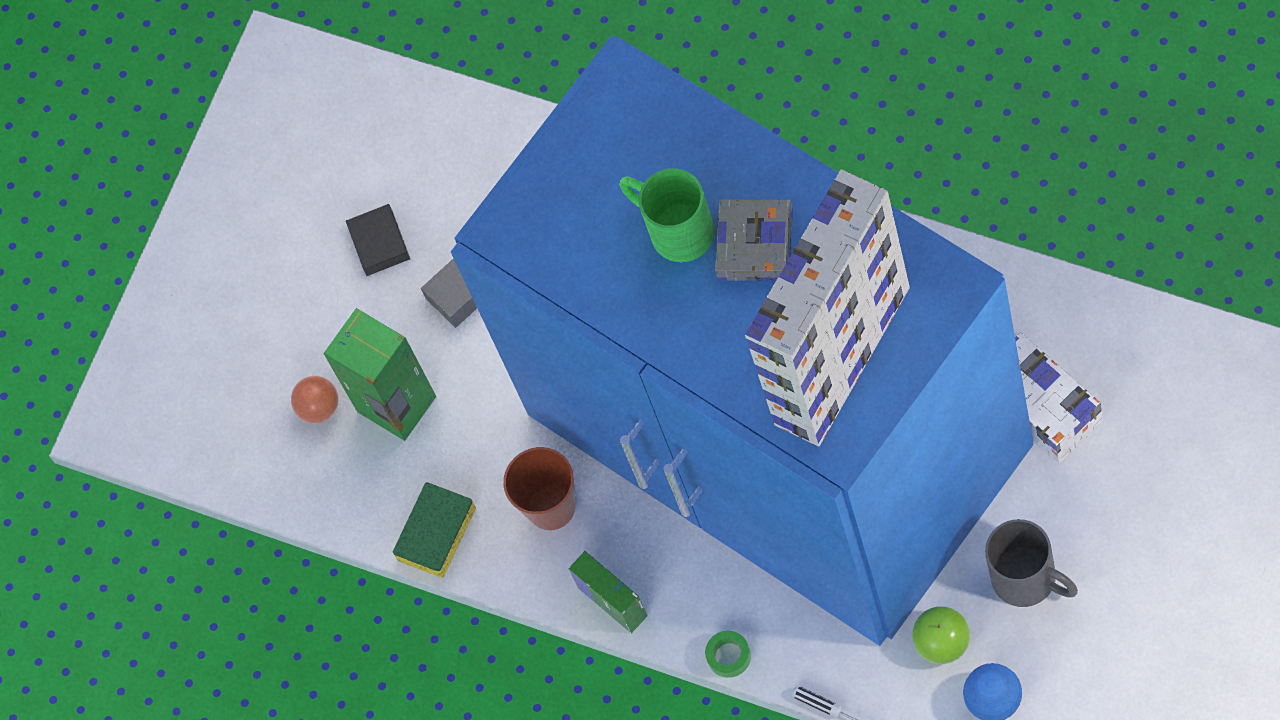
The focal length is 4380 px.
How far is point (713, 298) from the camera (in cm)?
466.1
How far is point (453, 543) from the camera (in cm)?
512.3
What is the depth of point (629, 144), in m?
4.740
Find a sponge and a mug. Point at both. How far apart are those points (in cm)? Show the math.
Sponge: at (434, 530), depth ~ 512.4 cm
Mug: at (1024, 564), depth ~ 503.3 cm
Difference across the image ~ 68.2 cm
Depth difference = 512.4 - 503.3 = 9.1 cm
Distance = sqrt(difference across the image**2 + depth difference**2) = sqrt(68.2**2 + 9.1**2) = 68.8 cm
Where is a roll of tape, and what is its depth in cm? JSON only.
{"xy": [733, 667], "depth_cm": 502.2}
